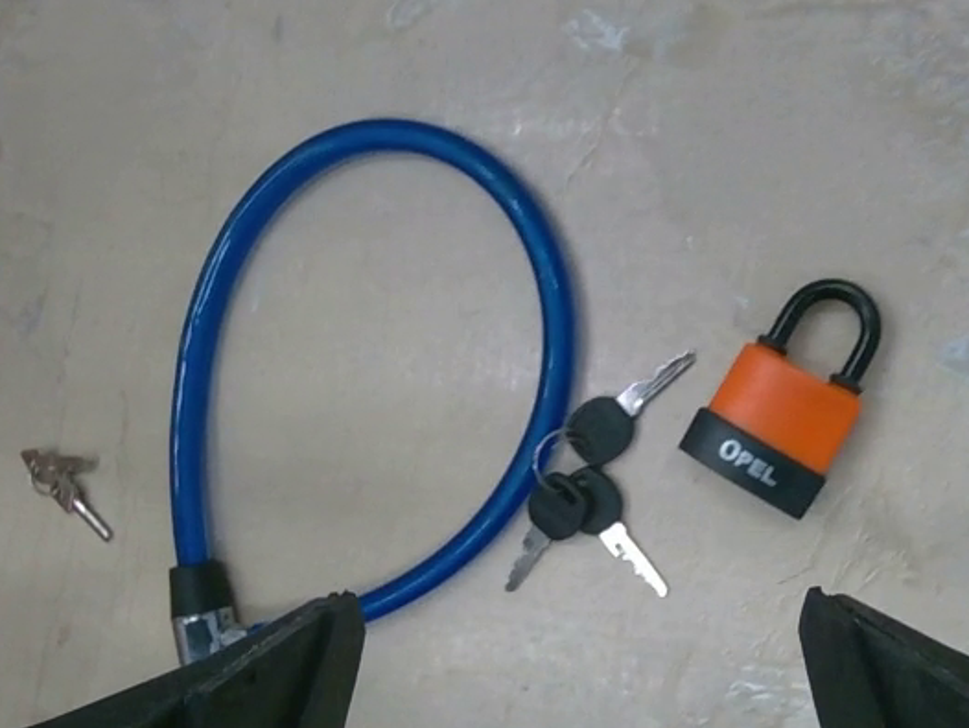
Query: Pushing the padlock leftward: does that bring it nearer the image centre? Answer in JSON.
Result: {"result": "yes"}
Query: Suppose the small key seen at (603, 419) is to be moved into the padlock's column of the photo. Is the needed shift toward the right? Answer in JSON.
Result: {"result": "yes"}
